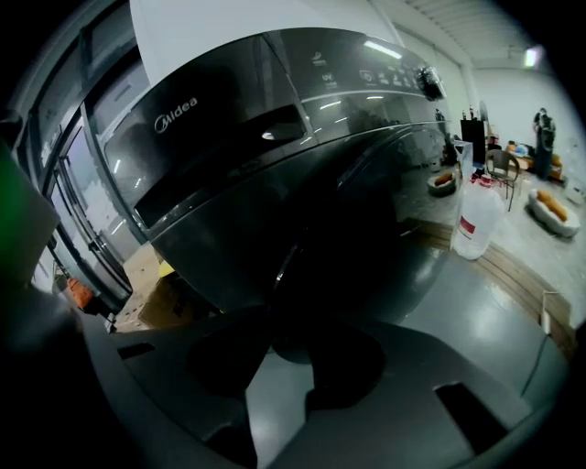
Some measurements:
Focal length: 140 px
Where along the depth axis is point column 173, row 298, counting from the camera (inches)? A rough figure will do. About 27in from the camera.
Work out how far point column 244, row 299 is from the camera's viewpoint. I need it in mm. Depth: 178mm.
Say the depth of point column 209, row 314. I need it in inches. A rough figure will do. Point column 209, row 314 sits about 36in away.
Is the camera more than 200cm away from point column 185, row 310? No.
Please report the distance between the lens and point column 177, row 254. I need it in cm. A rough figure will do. It's about 13cm away.
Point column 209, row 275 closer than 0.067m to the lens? No.
